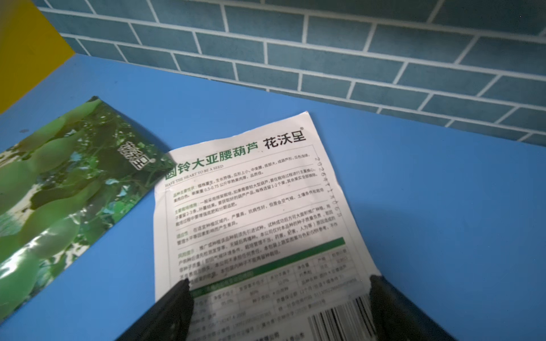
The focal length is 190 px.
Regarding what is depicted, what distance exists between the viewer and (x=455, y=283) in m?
0.103

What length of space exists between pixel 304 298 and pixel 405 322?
0.048 meters

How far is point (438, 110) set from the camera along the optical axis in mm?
328

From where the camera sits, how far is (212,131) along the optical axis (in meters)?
0.149

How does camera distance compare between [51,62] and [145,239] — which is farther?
[51,62]

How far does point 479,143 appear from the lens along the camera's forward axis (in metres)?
0.145

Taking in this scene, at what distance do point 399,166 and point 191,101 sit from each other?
17.0cm

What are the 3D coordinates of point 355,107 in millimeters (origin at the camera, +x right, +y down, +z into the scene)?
(153, -124, 368)

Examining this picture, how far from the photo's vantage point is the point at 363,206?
0.123 m

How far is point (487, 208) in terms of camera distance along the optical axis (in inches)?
4.83

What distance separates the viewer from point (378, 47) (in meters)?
0.277

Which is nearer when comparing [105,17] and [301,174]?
[301,174]

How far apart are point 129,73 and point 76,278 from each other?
16.2 cm

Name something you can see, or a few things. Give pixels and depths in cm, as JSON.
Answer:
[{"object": "wall", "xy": [324, 59], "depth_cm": 30.8}, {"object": "white bag", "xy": [254, 207], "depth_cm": 12.1}, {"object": "green bag", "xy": [59, 191], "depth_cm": 12.1}]

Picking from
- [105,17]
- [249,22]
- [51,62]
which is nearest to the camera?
[51,62]

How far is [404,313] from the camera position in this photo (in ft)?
0.209

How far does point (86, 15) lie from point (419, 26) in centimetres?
53.7

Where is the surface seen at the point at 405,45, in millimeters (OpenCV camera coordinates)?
(179, -170, 266)
